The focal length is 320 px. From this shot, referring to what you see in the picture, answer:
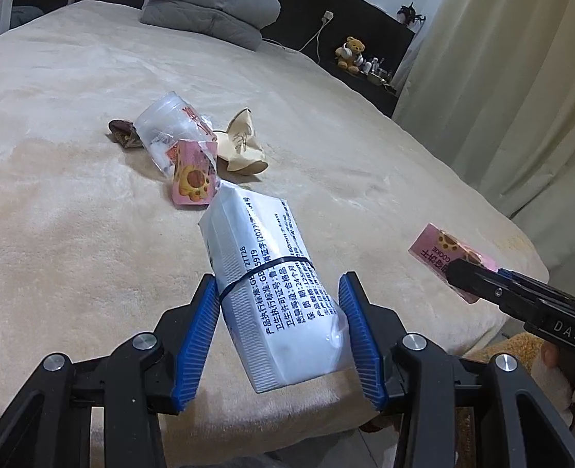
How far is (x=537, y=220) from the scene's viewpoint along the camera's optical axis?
102.9cm

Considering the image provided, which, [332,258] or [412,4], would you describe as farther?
[412,4]

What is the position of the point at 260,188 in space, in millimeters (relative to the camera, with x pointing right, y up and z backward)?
(-33, 55, -382)

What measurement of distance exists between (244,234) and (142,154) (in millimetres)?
282

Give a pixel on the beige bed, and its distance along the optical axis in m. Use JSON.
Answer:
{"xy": [21, 196], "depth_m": 0.192}

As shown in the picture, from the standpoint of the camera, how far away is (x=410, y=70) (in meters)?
1.937

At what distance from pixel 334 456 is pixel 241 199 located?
2.424 ft

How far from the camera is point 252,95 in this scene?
62.5 cm

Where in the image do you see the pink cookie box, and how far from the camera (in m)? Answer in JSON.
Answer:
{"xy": [444, 250], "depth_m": 0.195}

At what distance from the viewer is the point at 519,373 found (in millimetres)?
60

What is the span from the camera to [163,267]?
23.6cm

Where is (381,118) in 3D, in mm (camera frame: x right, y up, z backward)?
(350, 419, -1086)

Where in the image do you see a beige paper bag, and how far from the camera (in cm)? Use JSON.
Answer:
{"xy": [240, 144], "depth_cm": 37.4}

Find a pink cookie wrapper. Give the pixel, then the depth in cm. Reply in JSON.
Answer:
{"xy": [193, 178], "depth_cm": 28.4}

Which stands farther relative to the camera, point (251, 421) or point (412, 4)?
point (412, 4)

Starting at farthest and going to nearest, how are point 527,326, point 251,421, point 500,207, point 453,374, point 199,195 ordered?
point 500,207, point 199,195, point 251,421, point 527,326, point 453,374

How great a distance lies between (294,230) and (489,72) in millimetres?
1955

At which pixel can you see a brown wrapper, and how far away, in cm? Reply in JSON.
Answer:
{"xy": [122, 131], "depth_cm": 32.0}

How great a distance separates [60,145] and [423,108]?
2.113 meters

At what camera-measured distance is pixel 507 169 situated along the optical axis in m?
1.189

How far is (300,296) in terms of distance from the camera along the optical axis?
0.333ft

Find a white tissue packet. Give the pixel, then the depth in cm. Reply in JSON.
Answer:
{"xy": [275, 287], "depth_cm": 10.2}

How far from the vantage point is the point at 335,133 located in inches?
27.02
